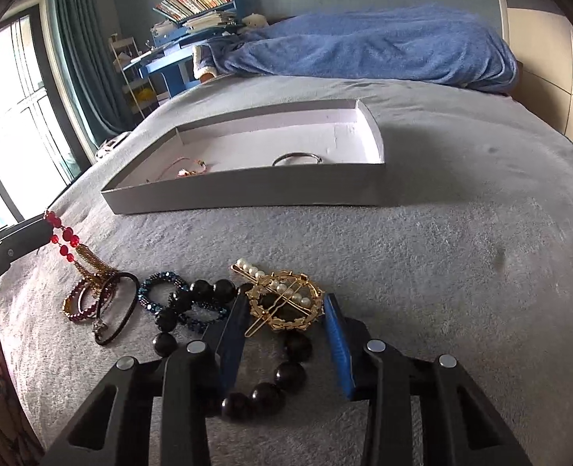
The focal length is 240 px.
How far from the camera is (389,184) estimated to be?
0.640ft

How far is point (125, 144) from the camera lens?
18.22 inches

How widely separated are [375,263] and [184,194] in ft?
0.532

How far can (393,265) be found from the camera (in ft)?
0.444

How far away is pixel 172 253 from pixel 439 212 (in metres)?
0.211

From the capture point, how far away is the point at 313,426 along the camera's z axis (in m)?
0.079

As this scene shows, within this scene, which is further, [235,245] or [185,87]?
[185,87]

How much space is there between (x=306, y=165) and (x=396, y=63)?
0.847 m

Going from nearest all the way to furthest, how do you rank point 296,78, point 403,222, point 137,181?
point 403,222, point 137,181, point 296,78

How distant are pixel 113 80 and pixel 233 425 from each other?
2.343 m

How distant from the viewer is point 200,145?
0.339 m

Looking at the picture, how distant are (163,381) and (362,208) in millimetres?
166

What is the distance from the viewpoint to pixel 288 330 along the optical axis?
0.113 meters

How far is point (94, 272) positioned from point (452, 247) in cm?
29.8

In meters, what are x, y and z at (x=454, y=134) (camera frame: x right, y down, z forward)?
(0.243, -0.145, 0.268)

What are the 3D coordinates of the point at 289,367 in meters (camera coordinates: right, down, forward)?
(0.002, 0.060, 0.096)

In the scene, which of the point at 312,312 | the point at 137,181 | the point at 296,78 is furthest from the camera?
the point at 296,78

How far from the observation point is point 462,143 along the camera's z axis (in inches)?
9.68

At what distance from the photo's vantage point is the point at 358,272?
137mm

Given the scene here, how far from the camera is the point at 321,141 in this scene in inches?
10.48

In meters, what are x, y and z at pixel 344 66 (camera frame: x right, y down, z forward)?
(0.218, -0.624, 0.732)

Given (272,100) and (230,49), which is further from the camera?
(230,49)
